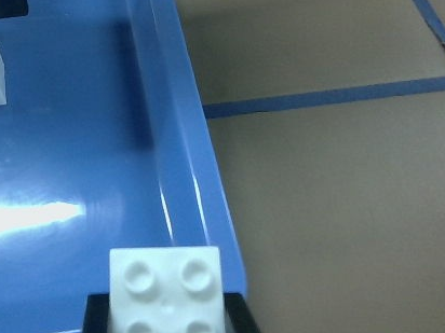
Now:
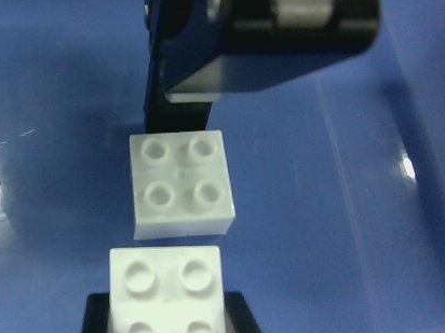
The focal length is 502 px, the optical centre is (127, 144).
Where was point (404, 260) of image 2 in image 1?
[111, 113]
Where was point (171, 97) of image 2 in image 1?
moved
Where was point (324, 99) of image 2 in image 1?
[78, 33]
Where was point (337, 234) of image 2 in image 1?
[73, 103]
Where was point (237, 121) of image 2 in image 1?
[22, 49]
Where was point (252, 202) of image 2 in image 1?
[24, 91]
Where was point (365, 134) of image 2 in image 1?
[100, 50]
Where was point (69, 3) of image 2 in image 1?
out of view
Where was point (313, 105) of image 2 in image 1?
[71, 37]
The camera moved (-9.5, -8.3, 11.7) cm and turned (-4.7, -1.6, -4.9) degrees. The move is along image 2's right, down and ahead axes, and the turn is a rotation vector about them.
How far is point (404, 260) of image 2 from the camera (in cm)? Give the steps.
Match in image 1: (111, 113)
Lens distortion: small
Without the rotation = (111, 113) rotated by (4.7, 1.6, 4.9) degrees = (129, 71)
Shift in x = 129 - 404 = -275 px
Pixels from centre = 129 - 127 = 2 px
Depth = (focal length * move right - pixels from centre * move ahead) / shift = (502 * (-9.5) - 2 * 11.7) / (-275) = (-4769 - 23.4) / (-275) = -4792.4 / (-275) = 17.4 cm
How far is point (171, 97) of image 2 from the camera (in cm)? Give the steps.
Match in image 1: it moved, so can't triangulate
Depth ≈ 13.0 cm
